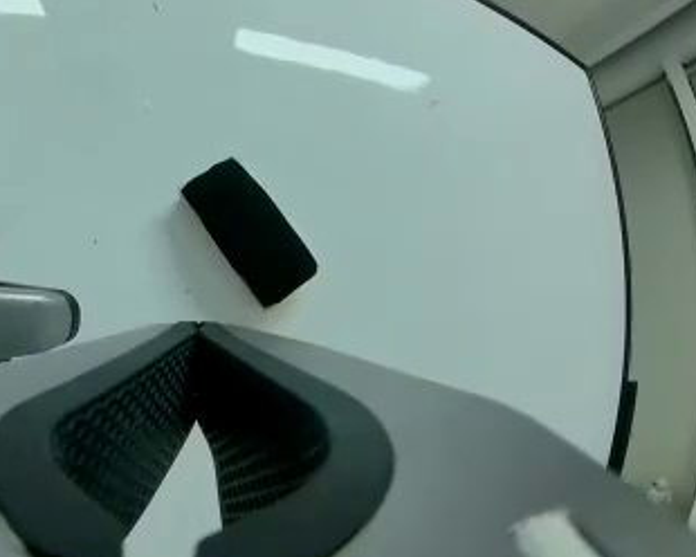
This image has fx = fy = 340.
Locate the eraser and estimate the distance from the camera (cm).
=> (248, 234), 23.9 centimeters
